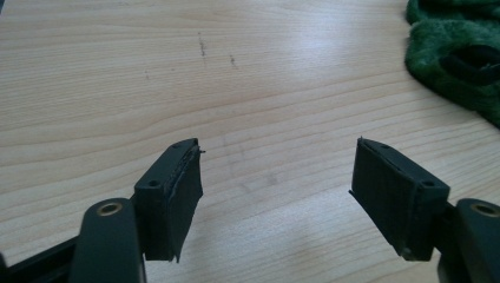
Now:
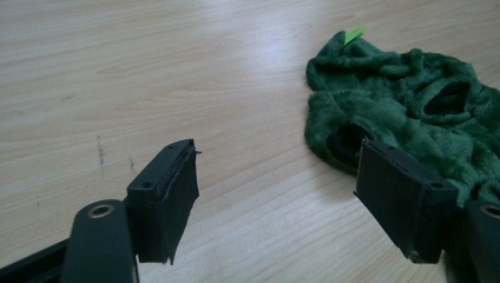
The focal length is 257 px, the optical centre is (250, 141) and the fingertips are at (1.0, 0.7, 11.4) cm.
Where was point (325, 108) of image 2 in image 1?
[433, 36]
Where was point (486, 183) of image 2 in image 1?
out of view
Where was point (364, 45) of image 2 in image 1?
out of view
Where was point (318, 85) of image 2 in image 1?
[422, 19]
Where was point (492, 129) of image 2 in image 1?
out of view
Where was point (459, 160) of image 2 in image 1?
out of view
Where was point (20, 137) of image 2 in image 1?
[128, 23]
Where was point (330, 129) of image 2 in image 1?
[439, 54]
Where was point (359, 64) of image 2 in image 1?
[470, 1]
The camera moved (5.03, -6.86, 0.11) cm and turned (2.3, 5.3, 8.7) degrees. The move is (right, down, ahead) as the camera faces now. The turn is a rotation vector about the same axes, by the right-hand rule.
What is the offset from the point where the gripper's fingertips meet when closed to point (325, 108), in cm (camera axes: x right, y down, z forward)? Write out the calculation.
In image 1: (433, 36)
Lens distortion: small
Without the rotation = (433, 36) rotated by (-2.3, -5.3, -8.7) degrees = (381, 30)
Parallax in y = 30 − 108 = -78 px
Pixels from centre = 30 − 141 = -111 px
Depth = (focal length × move down − pixels from centre × move ahead) / parallax = (257 × (-6.86) − (-111) × 0.11) / (-78) = (-1763.02 − (-12.21)) / (-78) = -1750.81 / (-78) = 22.4 cm
Right of the camera = (x − centre x) × depth / focal length = (325 − 250) × 22.4 / 257 = 6.5 cm
Down from the camera = (y − centre y) × depth / focal length = (108 − 141) × 22.4 / 257 = -2.9 cm
From the fingertips = (right, down, depth) − fingertips = (6.5, -2.9, 22.4) − (1.0, 0.7, 11.4) = (5.5, -3.6, 11.0) cm
Between the fingers? no
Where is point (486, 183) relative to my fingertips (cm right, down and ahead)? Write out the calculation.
In image 1: out of view, so can't triangulate
Depth ≈ 17.9 cm
Right of the camera ≈ 16.6 cm
Down from the camera ≈ 2.9 cm
From the fingertips = (right, down, depth) − fingertips = (16.6, 2.9, 17.9) − (1.0, 0.7, 11.4) = (15.6, 2.2, 6.5) cm
Between the fingers? no
